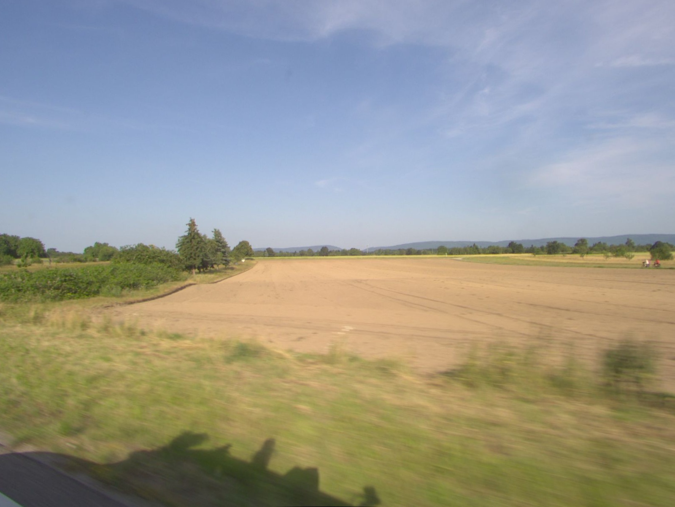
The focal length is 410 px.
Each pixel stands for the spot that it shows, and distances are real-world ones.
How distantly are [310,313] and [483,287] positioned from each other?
62.3ft

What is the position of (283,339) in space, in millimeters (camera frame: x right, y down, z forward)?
(-1550, 2373, 11787)

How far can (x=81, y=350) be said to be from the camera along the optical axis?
307 inches

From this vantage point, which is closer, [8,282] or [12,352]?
[12,352]

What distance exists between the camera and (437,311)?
17412 millimetres

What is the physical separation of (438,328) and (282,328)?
5.03 m

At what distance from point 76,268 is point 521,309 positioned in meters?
28.4

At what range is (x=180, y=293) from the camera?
33499 mm

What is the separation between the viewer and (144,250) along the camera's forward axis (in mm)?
46791

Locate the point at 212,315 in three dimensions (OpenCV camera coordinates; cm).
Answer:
(-543, 259, 1778)

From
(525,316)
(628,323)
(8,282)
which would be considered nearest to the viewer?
(628,323)

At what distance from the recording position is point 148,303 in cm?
2642

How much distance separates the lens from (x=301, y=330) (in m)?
12.9

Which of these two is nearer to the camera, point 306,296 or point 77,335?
point 77,335

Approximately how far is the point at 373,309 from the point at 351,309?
106 cm

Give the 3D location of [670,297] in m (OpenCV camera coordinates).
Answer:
(18.19, 2.30, 23.12)

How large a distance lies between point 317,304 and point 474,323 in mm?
9189

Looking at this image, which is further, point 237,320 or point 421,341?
point 237,320

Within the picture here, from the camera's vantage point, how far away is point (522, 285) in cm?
3478

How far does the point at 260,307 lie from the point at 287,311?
95.1 inches

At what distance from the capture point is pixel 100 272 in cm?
3087

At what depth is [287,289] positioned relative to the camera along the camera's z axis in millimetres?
34353

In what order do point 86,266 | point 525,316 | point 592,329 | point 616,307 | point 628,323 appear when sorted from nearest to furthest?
1. point 592,329
2. point 628,323
3. point 525,316
4. point 616,307
5. point 86,266
